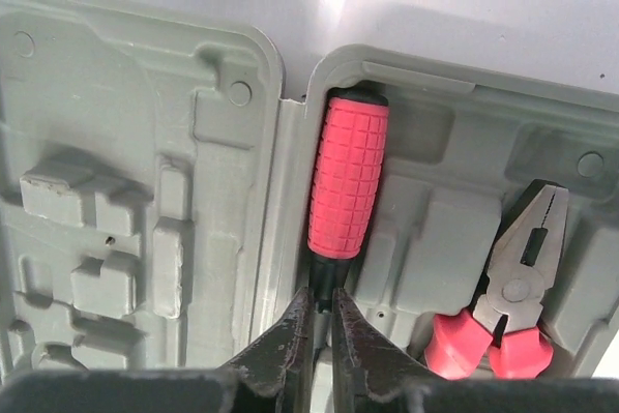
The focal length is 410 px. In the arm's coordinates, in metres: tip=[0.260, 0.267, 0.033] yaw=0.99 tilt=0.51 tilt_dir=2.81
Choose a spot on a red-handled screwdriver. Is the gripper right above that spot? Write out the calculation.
Red-handled screwdriver: pixel (347, 176)
Where the gripper would land: (322, 294)
Gap right in the image: about 0.009 m
Gap up in the image: about 0.045 m
Image right, in the arm's axes = (cos(yaw), sin(yaw)) = (cos(0.99), sin(0.99)) = (0.549, 0.836)
Image up, in the arm's axes = (-sin(yaw), cos(yaw)) = (-0.836, 0.549)
Move = gap right * image right + gap up * image up = 0.009 * (0.549, 0.836) + 0.045 * (-0.836, 0.549) = (-0.033, 0.032) m
New position = tip + move = (0.260, 0.267) + (-0.033, 0.032) = (0.227, 0.299) m
Distance to move = sqrt((-0.033)^2 + 0.032^2) = 0.046 m
Lined up (within 0.02 m)? 0.046 >= 0.02, so no
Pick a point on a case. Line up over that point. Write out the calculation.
Case: pixel (118, 155)
Where the gripper would land: (322, 294)
Gap right in the image: about -0.084 m
Gap up in the image: about 0.046 m
Image right, in the arm's axes = (cos(yaw), sin(yaw)) = (cos(0.99), sin(0.99)) = (0.549, 0.836)
Image up, in the arm's axes = (-sin(yaw), cos(yaw)) = (-0.836, 0.549)
Move = gap right * image right + gap up * image up = -0.084 * (0.549, 0.836) + 0.046 * (-0.836, 0.549) = (-0.085, -0.045) m
New position = tip + move = (0.260, 0.267) + (-0.085, -0.045) = (0.175, 0.222) m
Distance to move = sqrt((-0.085)^2 + (-0.045)^2) = 0.096 m
Lined up before the move (within 0.02 m)? 0.096 >= 0.02, so no
